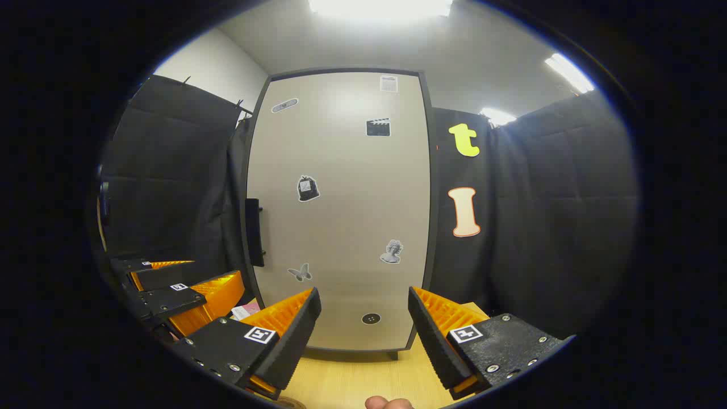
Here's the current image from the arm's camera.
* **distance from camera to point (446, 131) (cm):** 116.8
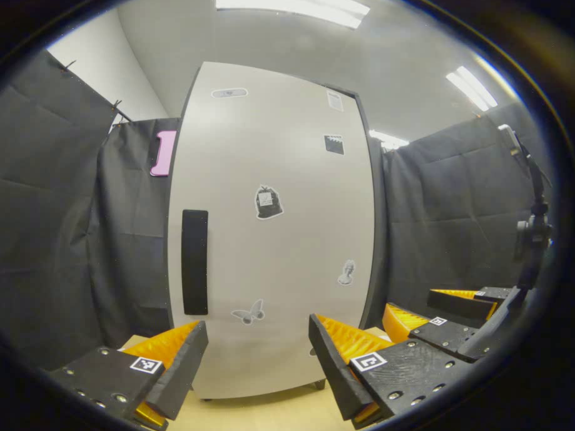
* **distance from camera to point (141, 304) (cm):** 65.5
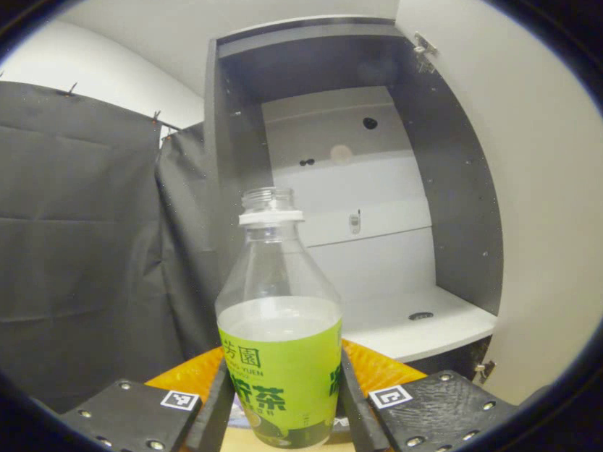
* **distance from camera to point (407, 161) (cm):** 36.4
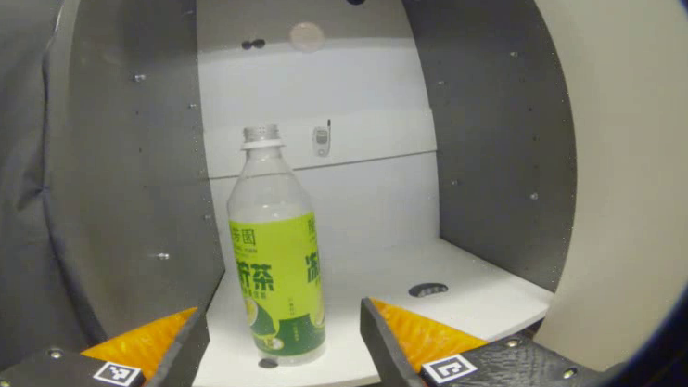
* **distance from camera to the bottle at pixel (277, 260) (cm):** 19.6
